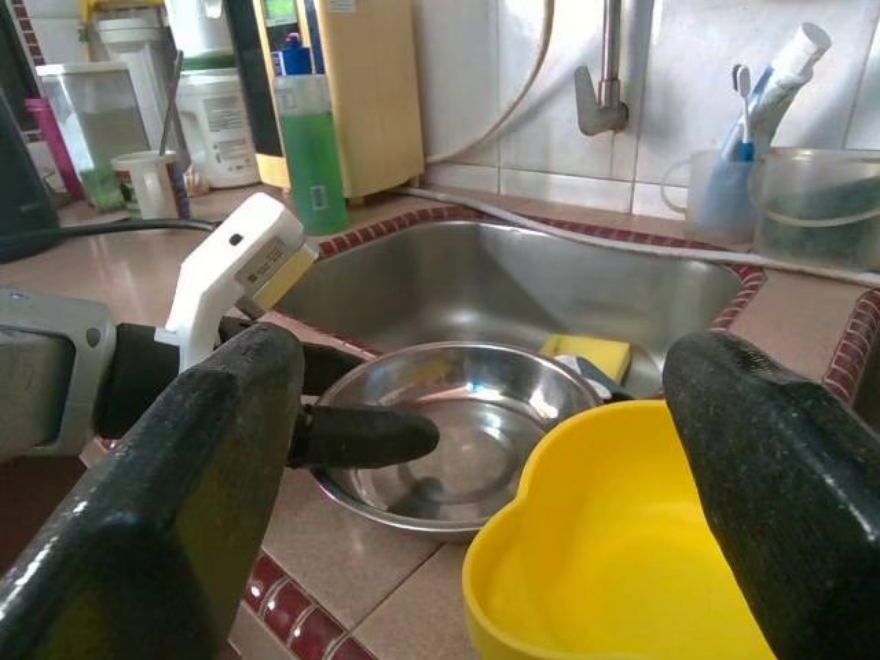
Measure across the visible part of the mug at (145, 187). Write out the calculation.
Physical size ≈ 7.3 cm
Edges: (123, 193), (182, 180)
Size in pixels = √((182 - 123)² + (193 - 180)²) = 60 px
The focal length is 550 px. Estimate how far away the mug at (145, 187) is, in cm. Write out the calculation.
Distance from the camera = focal length × physical size / size in pixels = 550 × 7.3 / 60 = 66.9 cm
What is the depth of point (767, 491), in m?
0.069
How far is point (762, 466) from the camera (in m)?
0.070
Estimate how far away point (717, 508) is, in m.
0.082
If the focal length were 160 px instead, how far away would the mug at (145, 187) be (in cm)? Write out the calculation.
Distance from the camera = focal length × physical size / size in pixels = 160 × 7.3 / 60 = 19.5 cm
